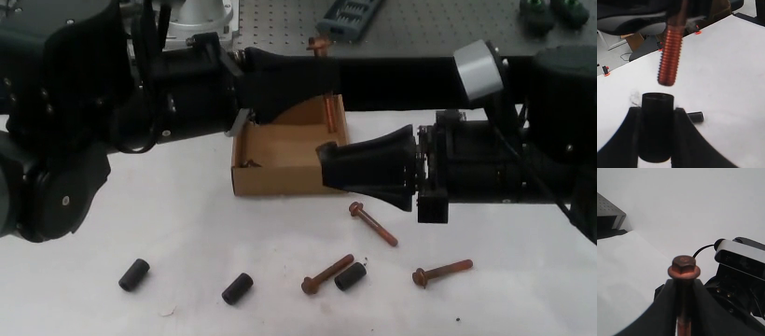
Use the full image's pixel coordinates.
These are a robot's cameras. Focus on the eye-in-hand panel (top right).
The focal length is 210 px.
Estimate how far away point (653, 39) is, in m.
1.580
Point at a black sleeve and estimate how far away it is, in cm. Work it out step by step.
Location: (657, 135)
Edge pixels: (655, 163), (657, 92)
Apparent size = √((657 − 655)² + (163 − 92)²) = 71 px
Actual size ≈ 3.6 cm
Distance from the camera = focal length × actual size ÷ apparent size = 210 × 3.6 ÷ 71 = 10.6 cm
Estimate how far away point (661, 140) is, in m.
0.109
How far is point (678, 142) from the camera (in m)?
0.089
